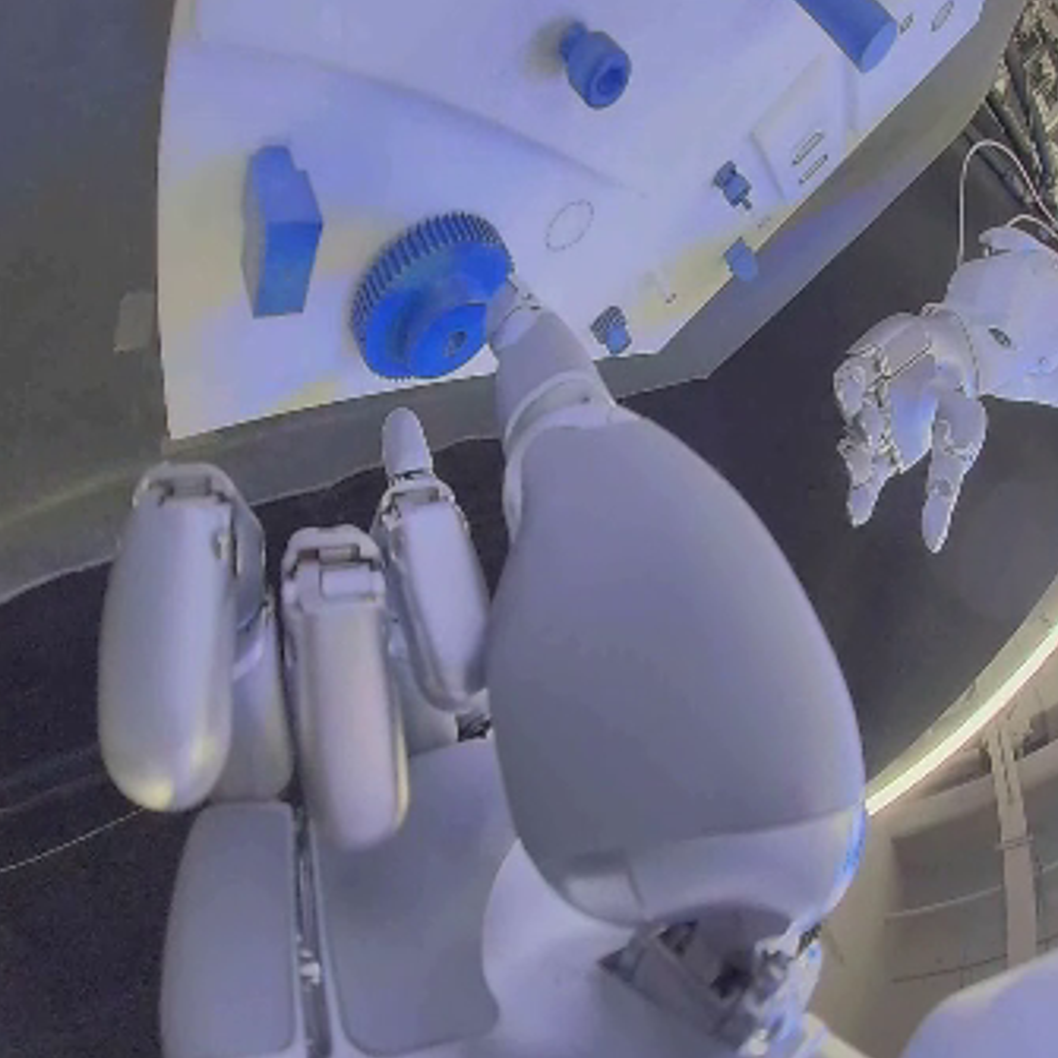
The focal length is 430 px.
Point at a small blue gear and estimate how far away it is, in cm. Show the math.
Position in the image: (418, 311)
Endpoints: (367, 363), (496, 234)
Apparent span = √((496 - 367)² + (363 - 234)²) = 182 px
Real span ≈ 5.3 cm
Depth = focal length × real span / apparent span = 430 × 5.3 / 182 = 12.5 cm
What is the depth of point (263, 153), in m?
0.071
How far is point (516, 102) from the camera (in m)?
0.093
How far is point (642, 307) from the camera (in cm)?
28.1
